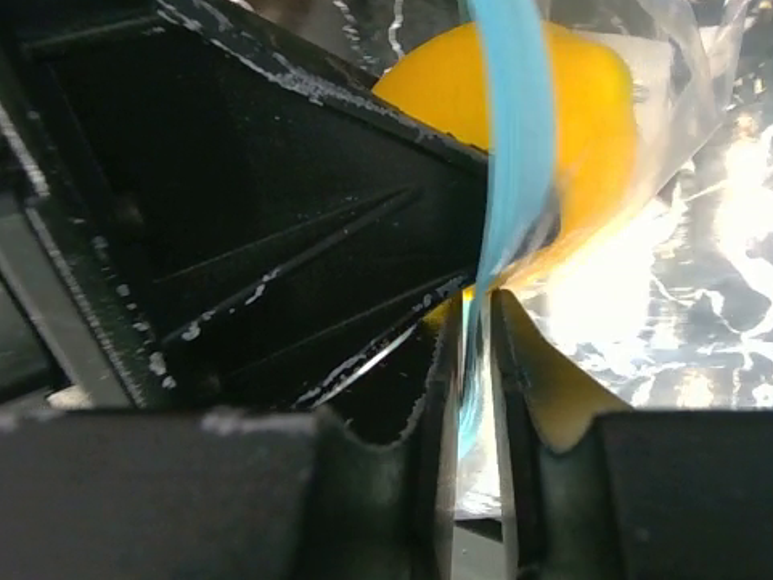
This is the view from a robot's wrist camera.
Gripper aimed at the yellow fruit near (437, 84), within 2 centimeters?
no
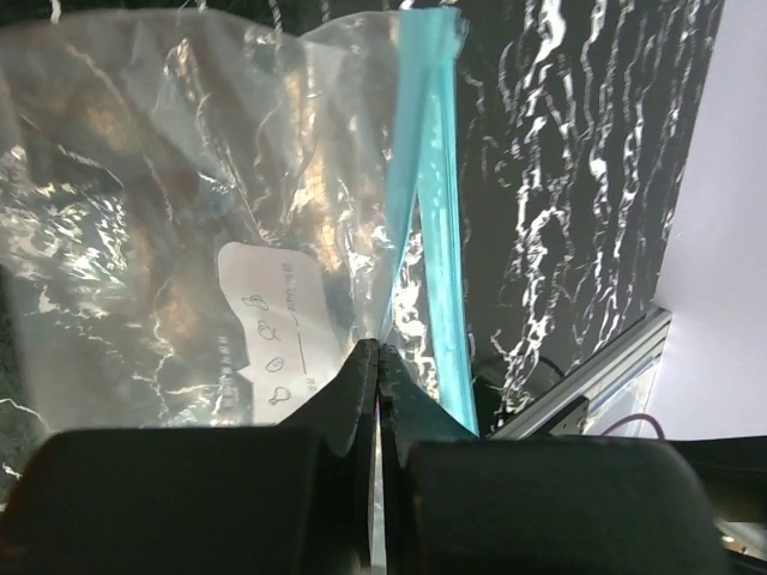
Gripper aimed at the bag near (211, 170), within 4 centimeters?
no
